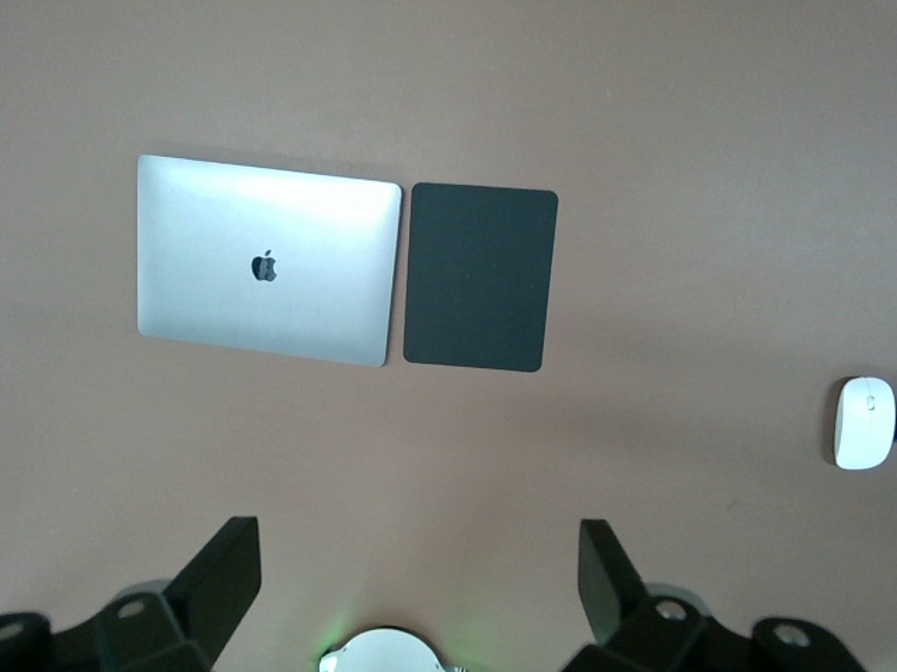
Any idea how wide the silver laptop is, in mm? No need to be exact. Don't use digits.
Two hundred eleven millimetres
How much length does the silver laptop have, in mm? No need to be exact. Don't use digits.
Three hundred five millimetres
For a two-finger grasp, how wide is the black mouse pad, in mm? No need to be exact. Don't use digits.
One hundred sixty-one millimetres
